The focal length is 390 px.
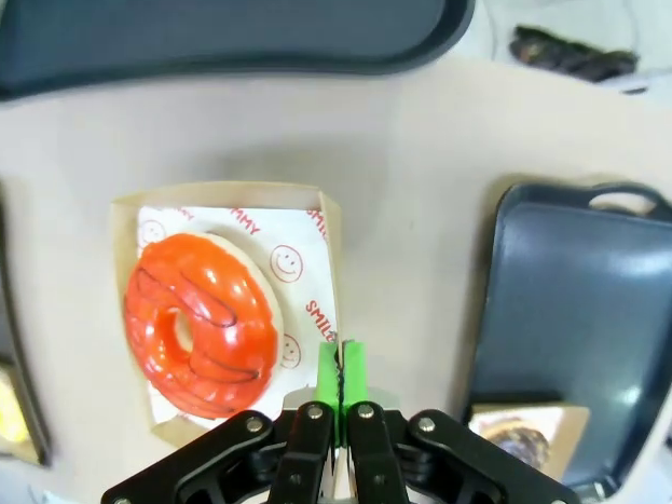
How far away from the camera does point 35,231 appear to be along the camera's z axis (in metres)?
0.323

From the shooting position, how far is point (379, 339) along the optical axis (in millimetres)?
338

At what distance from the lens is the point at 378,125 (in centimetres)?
29.9

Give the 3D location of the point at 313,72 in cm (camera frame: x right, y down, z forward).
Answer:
(-1.8, -14.4, 29.1)

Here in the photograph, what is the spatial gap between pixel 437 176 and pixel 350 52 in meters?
0.123

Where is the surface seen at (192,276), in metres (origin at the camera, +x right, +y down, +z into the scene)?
(-0.058, 0.010, 0.150)

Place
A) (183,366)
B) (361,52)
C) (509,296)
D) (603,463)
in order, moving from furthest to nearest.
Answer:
(603,463), (509,296), (361,52), (183,366)

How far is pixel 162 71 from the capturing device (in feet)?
0.955

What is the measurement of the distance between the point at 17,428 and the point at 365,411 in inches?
20.05

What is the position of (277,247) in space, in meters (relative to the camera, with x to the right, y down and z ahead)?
(-0.026, -0.002, 0.176)

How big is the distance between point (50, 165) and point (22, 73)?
120 millimetres

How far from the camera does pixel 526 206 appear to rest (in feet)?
1.004

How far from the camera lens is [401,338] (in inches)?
13.28

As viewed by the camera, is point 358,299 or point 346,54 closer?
point 346,54

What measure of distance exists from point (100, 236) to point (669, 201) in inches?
22.66

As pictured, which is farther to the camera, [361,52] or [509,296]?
[509,296]

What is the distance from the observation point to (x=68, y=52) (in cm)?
28.6

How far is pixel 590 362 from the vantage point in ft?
1.103

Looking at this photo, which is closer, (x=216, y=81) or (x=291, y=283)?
(x=291, y=283)

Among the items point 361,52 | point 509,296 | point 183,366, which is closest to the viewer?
point 183,366

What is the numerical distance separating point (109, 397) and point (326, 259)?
0.348 meters

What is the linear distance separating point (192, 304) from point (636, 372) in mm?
464

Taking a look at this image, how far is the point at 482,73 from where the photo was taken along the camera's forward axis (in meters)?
0.287
